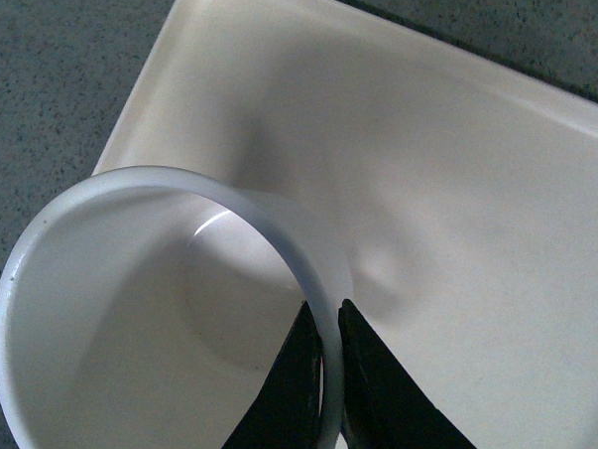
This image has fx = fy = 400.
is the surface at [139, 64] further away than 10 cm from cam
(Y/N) Y
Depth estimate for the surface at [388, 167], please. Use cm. 19.6 cm
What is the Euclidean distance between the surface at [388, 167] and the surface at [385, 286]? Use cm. 5.9 cm
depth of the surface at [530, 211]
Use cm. 18.3 cm
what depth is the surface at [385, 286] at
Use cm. 19.2 cm
